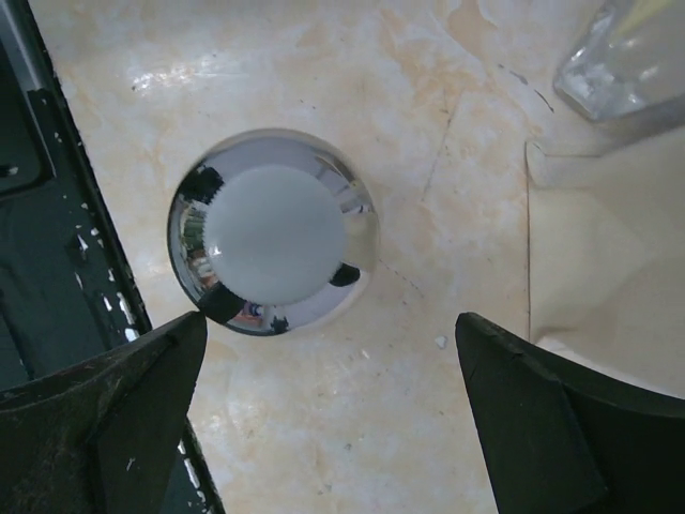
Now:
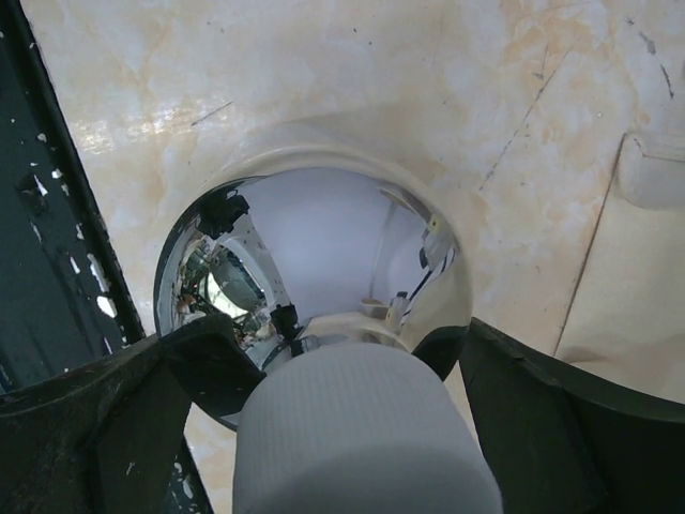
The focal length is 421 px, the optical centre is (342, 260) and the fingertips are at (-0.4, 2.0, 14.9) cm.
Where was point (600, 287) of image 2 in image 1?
[547, 267]
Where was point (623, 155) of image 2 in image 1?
[529, 157]
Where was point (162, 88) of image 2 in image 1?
[168, 160]
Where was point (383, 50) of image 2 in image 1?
[324, 111]
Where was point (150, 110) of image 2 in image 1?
[161, 176]
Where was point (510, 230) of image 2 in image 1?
[456, 231]
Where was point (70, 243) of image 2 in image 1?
[104, 286]
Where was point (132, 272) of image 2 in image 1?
[152, 303]
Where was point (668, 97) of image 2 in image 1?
[550, 112]
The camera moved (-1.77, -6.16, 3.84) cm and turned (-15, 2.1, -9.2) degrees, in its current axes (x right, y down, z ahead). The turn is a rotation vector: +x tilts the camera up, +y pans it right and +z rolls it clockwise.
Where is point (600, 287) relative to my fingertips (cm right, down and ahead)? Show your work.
Same point in image 1: (547, 267)
Lens distortion: small
Without the rotation = (547, 267) rotated by (15, -2.1, 9.2) degrees = (537, 188)
Shift in y = 188 − 287 = -99 px
Pixels from centre = 188 − 260 = -72 px
Depth = (focal length × move down − pixels from centre × move ahead) / shift = (421 × (-6.16) − (-72) × 3.84) / (-99) = (-2593.36 − (-276.48)) / (-99) = -2316.88 / (-99) = 23.4 cm
Right of the camera ≈ 14.6 cm
Down from the camera ≈ 1.5 cm
From the fingertips = (right, down, depth) − fingertips = (14.6, 1.5, 23.4) − (-0.4, 2.0, 14.9) = (15.0, -0.5, 8.5) cm
Between the fingers? no
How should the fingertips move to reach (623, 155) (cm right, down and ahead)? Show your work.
Same point in image 1: (529, 157)
Lens distortion: small
Without the rotation = (529, 157) rotated by (15, -2.1, 9.2) degrees = (552, 67)
Shift in y = 67 − 155 = -88 px
Pixels from centre = 67 − 260 = -193 px
Depth = (focal length × move down − pixels from centre × move ahead) / shift = (421 × (-6.16) − (-193) × 3.84) / (-88) = (-2593.36 − (-741.12)) / (-88) = -1852.24 / (-88) = 21.0 cm
Right of the camera ≈ 14.2 cm
Down from the camera ≈ -5.3 cm
From the fingertips = (right, down, depth) − fingertips = (14.2, -5.3, 21.0) − (-0.4, 2.0, 14.9) = (14.6, -7.3, 6.1) cm
Between the fingers? no
